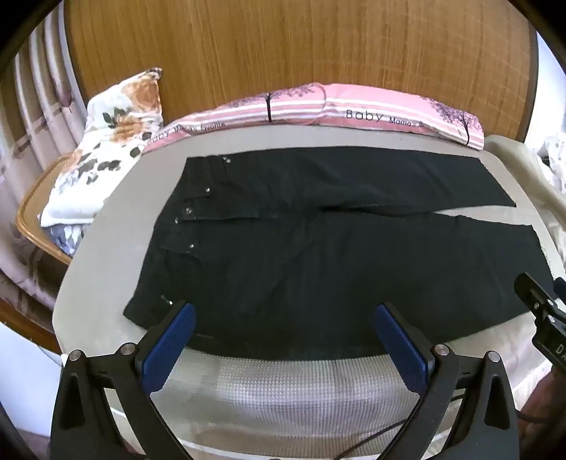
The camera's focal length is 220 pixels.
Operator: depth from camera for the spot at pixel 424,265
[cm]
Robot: 24.3
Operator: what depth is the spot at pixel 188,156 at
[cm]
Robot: 47.4
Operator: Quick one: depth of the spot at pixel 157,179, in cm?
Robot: 43.3
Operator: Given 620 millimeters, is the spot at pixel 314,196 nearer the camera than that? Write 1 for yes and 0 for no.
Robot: 1
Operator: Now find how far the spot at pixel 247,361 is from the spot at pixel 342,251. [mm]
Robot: 173
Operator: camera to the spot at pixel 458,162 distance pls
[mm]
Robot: 388
